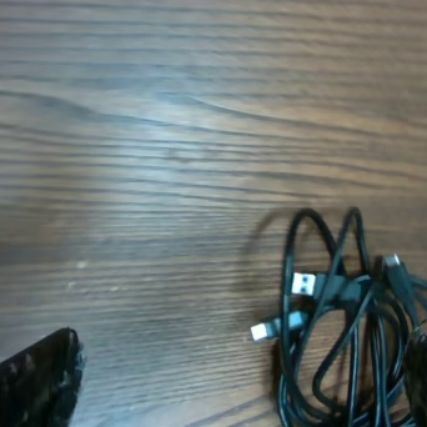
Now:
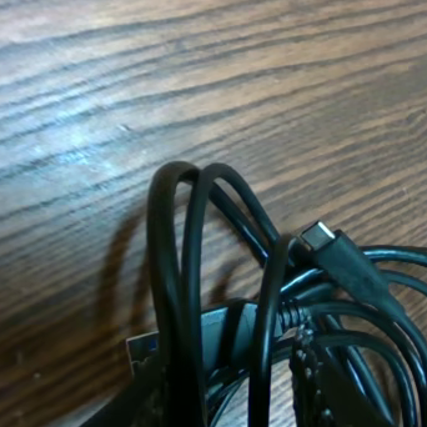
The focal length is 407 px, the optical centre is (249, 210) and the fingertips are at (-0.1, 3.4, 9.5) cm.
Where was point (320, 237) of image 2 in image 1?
[392, 262]
